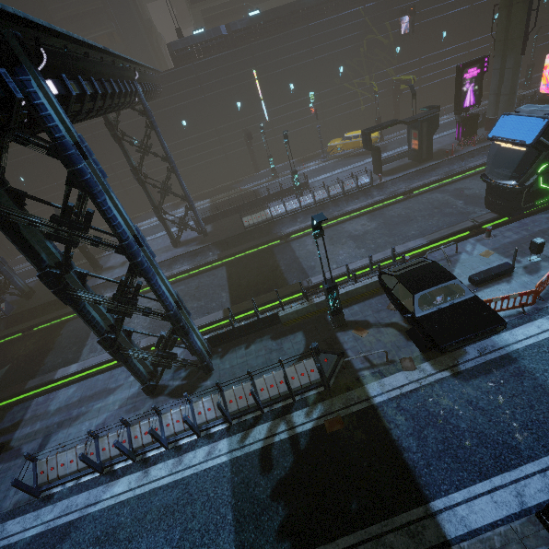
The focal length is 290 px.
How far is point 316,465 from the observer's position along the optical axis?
8913 mm

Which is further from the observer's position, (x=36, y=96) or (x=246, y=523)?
(x=246, y=523)

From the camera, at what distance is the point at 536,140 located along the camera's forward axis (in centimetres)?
1297

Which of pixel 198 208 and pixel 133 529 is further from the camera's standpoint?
pixel 198 208

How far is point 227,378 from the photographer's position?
12355 millimetres

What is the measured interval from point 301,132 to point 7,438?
34.6 meters

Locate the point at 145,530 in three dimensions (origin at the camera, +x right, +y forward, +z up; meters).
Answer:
(-3.79, 8.88, -7.48)

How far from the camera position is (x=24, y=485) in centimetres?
1019

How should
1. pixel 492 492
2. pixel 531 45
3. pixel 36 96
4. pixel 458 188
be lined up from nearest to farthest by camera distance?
1. pixel 36 96
2. pixel 492 492
3. pixel 458 188
4. pixel 531 45

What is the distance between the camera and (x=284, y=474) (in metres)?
8.97

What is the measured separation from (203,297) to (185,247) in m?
6.15

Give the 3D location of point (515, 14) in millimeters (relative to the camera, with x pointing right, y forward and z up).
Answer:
(16758, 19869, 18114)

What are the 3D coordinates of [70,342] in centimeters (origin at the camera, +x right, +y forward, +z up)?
(-1338, 1960, -442)

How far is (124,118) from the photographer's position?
1164 inches

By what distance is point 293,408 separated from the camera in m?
10.5

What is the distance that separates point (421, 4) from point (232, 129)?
75.9ft

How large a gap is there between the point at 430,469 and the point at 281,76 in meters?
34.4

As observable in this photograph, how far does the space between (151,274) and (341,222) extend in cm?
1569

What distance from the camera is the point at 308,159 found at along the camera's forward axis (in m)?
33.4

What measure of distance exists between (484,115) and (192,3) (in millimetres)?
37533

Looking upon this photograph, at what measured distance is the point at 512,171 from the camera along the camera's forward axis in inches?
560

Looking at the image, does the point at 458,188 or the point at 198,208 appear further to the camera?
the point at 198,208

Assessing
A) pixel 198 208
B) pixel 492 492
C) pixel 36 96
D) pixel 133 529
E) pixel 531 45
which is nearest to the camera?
pixel 36 96
